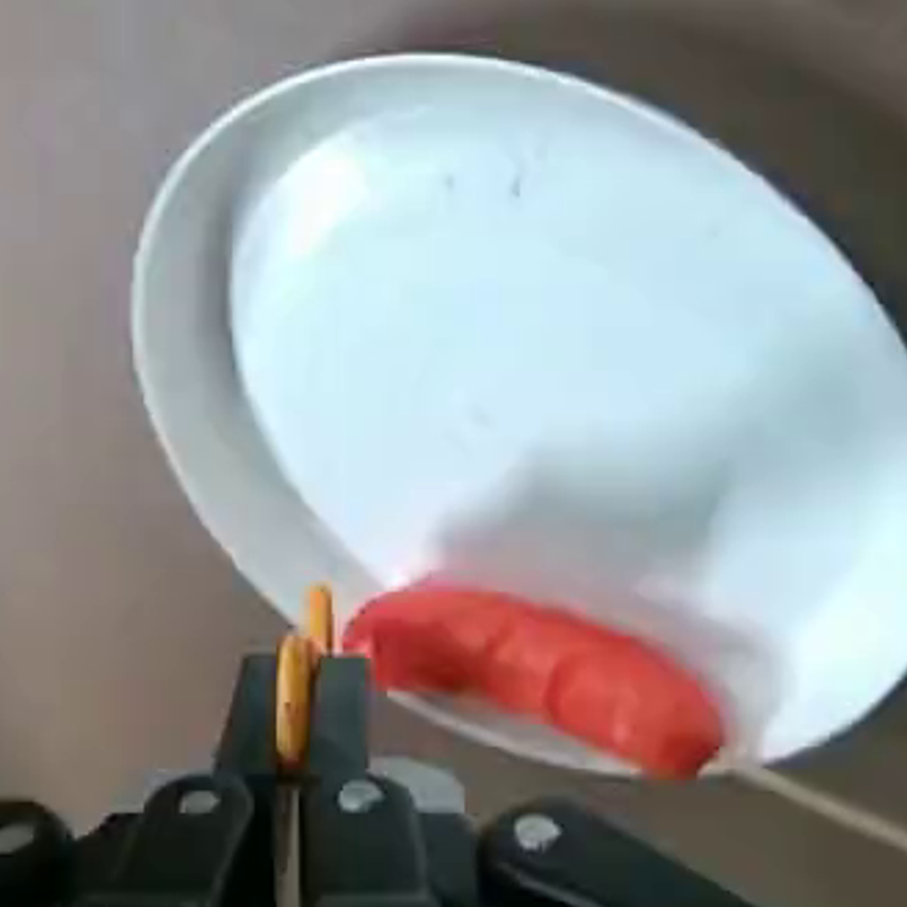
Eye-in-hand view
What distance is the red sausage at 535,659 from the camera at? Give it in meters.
0.247 meters
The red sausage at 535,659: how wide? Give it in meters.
0.025 meters
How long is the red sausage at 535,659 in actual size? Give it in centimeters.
9.2 centimeters
